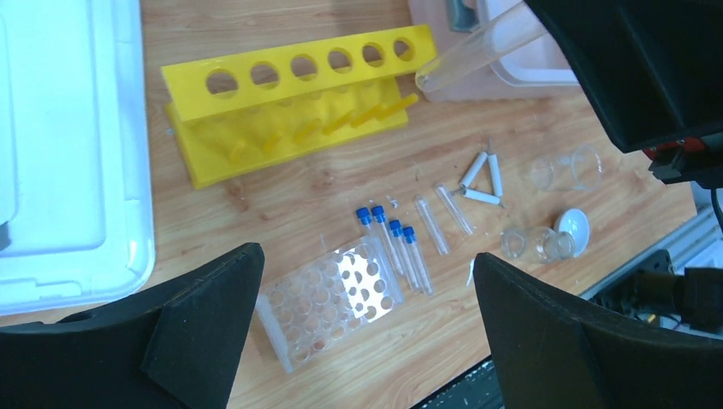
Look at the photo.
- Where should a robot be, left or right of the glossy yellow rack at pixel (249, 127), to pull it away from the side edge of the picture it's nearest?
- Right.
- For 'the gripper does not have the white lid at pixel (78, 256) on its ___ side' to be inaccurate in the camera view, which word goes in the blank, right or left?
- Left.
